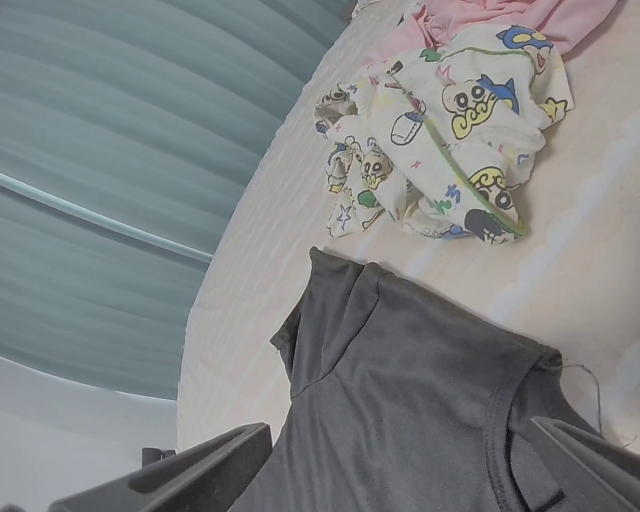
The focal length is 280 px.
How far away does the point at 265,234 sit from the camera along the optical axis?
0.620 m

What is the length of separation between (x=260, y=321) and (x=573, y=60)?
0.514 metres

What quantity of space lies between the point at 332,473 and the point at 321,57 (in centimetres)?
154.6

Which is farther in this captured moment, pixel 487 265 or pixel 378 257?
pixel 378 257

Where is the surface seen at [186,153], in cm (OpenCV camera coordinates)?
(-67.0, -50.4, 134.5)

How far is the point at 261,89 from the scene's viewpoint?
1.263 metres

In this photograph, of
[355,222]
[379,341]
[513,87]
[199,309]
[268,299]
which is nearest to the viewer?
[513,87]

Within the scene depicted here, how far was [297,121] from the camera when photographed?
0.822m

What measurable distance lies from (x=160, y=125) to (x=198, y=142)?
0.204 metres

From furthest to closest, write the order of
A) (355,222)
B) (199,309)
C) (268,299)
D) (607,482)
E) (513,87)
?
(199,309)
(268,299)
(355,222)
(513,87)
(607,482)

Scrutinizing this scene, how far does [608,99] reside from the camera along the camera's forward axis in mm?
110

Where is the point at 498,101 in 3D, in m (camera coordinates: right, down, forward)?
(0.097, -0.094, 0.130)

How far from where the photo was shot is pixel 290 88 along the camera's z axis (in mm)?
1288

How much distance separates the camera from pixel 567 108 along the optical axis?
0.133 metres

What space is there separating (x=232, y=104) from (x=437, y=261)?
4.590 feet

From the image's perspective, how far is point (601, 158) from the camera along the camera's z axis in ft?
0.355

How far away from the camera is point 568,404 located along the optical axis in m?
0.082

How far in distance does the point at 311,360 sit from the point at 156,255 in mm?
1607

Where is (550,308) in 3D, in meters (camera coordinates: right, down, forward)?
(0.120, 0.026, 0.113)

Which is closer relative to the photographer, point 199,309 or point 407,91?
point 407,91

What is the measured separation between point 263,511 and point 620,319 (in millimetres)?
425

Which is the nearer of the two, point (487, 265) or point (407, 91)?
point (487, 265)

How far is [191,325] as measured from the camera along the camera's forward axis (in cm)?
126.4
